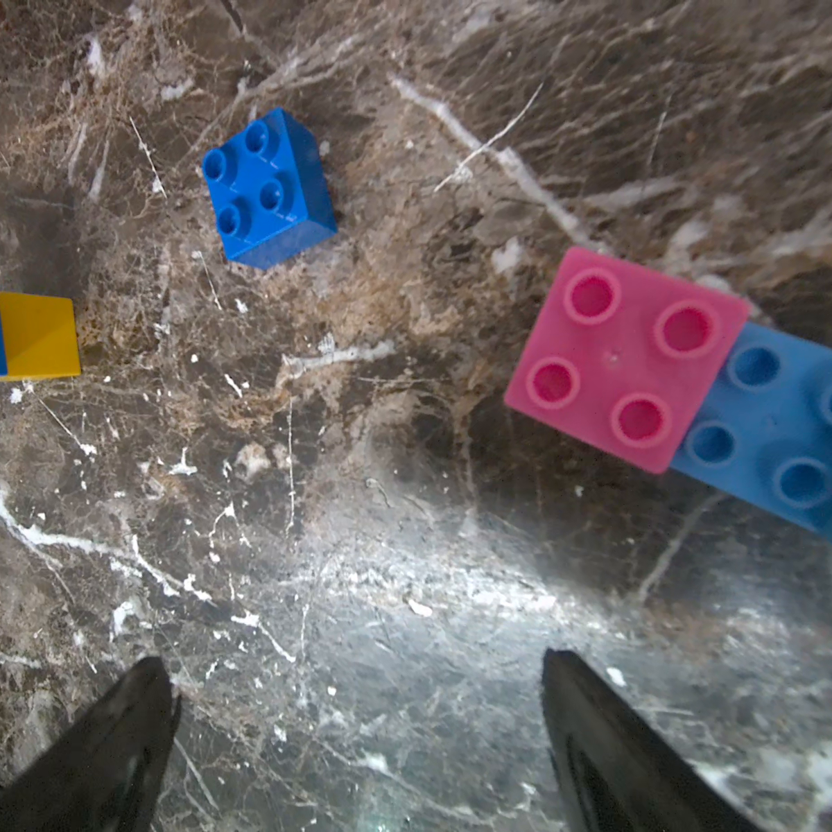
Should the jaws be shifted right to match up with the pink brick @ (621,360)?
yes

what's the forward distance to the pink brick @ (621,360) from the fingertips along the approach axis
Around 0.020 m forward.

